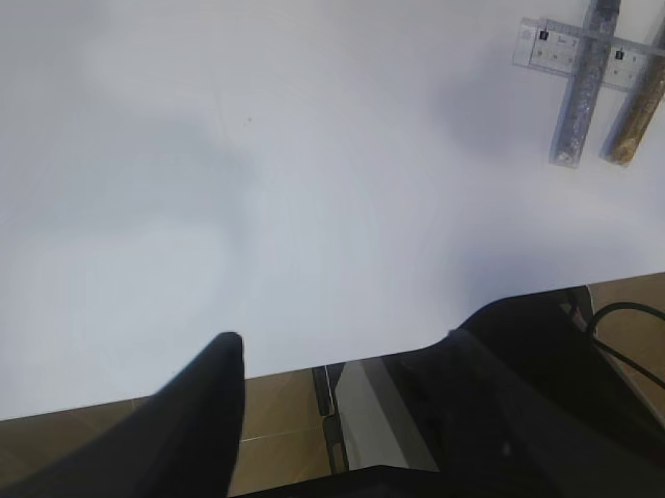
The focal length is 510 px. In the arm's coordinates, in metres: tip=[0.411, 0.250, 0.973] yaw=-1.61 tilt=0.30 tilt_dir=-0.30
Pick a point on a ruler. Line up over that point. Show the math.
Ruler: pixel (548, 44)
Where the gripper would land: (312, 258)
Gap right in the picture ≈ 0.148 m
Gap up in the picture ≈ 0.137 m
Picture right, in the arm's axes = (cos(yaw), sin(yaw)) = (cos(-1.61), sin(-1.61)) = (-0.039, -0.999)
Picture up, in the arm's axes = (-sin(yaw), cos(yaw)) = (0.999, -0.039)
Move = gap right × picture right + gap up × picture up = 0.148 × (-0.039, -0.999) + 0.137 × (0.999, -0.039) = (0.131, -0.153) m
Goal = tip + move = (0.411, 0.250) + (0.131, -0.153) = (0.542, 0.097) m
Length of the move = √(0.131² + (-0.153)²) = 0.201 m
Lined up already (within 0.02 m)? 0.201 ≥ 0.02, so no
